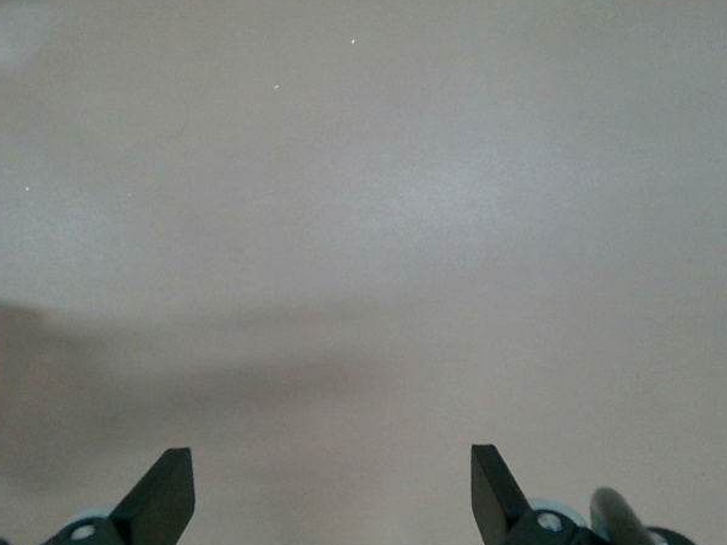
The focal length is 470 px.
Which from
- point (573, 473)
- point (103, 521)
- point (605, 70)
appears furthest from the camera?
point (573, 473)

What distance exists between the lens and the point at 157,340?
0.642 m

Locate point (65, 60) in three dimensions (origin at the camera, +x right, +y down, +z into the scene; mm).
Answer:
(-391, -278, 619)

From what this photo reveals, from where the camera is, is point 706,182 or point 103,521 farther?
point 706,182

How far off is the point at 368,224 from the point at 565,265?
0.263 meters

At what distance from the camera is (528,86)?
0.603 m

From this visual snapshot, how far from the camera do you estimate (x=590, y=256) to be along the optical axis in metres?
0.616

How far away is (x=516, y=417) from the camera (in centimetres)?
63.4

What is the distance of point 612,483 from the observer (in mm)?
636

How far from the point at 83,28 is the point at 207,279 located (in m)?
0.361

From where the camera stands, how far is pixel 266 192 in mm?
623

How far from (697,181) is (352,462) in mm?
585

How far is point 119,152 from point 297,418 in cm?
42.9

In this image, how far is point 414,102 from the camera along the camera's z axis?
609 millimetres

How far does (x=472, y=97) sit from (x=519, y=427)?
0.441m

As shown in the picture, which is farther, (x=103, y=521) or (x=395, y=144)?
(x=395, y=144)

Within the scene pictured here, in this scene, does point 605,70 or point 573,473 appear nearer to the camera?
point 605,70

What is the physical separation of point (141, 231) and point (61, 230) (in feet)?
0.361

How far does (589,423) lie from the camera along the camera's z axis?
2.072ft

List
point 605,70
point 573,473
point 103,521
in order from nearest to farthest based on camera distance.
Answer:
point 103,521, point 605,70, point 573,473

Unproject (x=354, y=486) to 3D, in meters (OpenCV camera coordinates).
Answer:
(-0.012, 0.298, 0.648)

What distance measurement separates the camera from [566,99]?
603 mm

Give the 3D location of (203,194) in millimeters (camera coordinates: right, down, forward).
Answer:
(-212, -102, 626)
